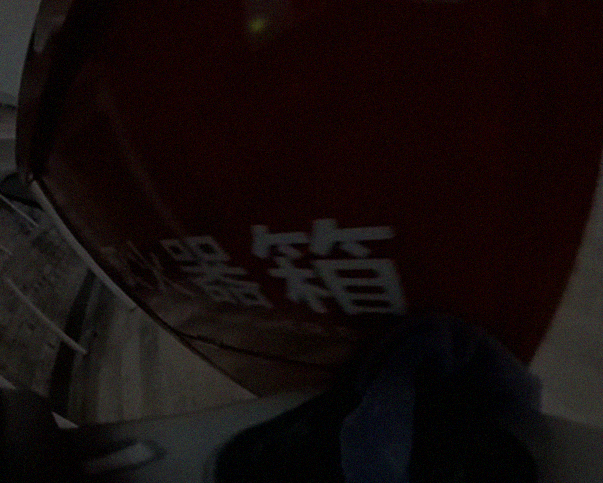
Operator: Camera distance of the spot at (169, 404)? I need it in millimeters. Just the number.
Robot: 601
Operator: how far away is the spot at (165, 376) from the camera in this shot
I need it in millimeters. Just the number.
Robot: 689
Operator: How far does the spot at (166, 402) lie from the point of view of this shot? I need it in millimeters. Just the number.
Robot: 610
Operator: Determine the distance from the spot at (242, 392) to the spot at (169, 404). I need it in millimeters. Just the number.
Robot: 247
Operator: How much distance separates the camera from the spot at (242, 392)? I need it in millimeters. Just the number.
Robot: 538
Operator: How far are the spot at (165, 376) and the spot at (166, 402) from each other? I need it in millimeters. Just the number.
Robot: 93
